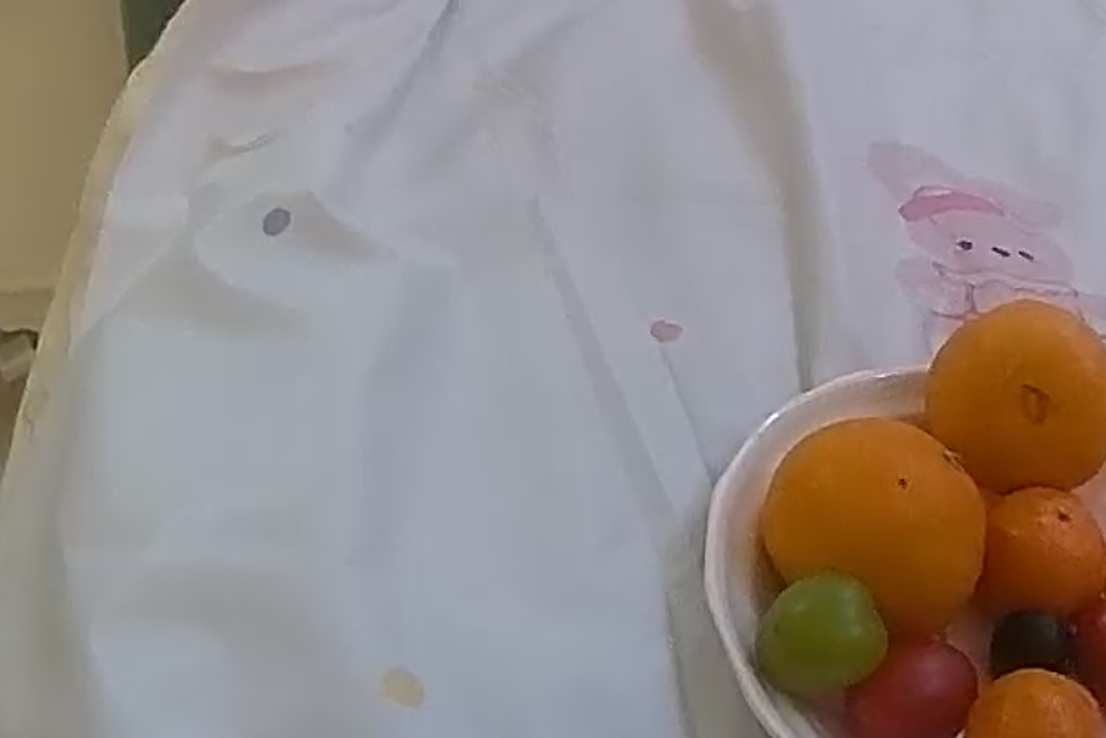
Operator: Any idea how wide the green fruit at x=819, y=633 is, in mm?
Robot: 35 mm wide.
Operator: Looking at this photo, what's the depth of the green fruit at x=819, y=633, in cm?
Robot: The depth is 27.3 cm.
